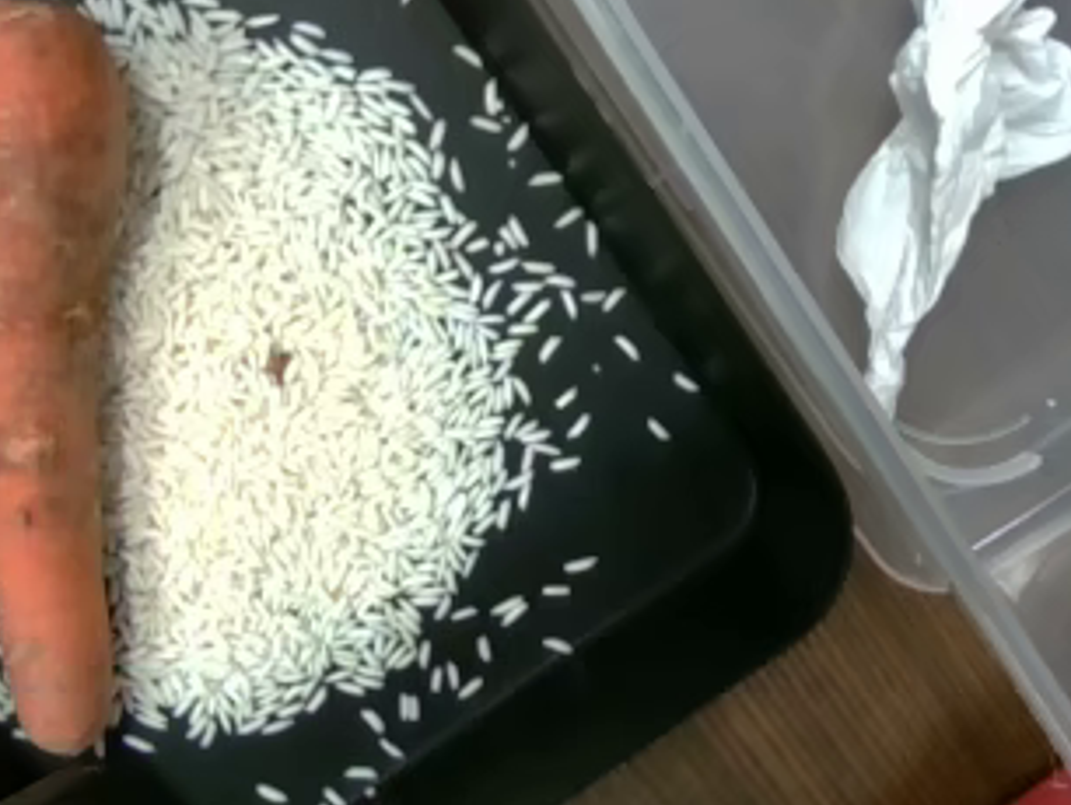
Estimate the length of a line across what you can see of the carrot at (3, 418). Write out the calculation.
True size ≈ 12.4 cm
Edge pixels: (3, 1), (3, 663)
Apparent size = 663 - 1 = 662 px
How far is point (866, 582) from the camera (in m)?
0.268
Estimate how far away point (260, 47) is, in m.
0.222
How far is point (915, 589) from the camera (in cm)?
27.1
